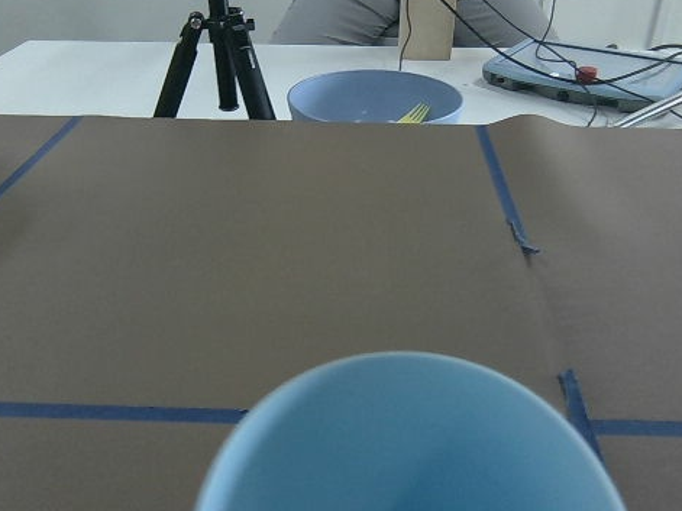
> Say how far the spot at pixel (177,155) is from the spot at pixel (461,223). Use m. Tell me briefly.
I'd say 0.261 m.
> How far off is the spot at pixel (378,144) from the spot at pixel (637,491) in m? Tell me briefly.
0.398 m or so.
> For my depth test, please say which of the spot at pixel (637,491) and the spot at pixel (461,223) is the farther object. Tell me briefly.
The spot at pixel (461,223) is the farther one.
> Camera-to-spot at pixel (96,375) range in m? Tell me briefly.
0.357 m, roughly.
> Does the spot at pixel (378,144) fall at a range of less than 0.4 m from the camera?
no
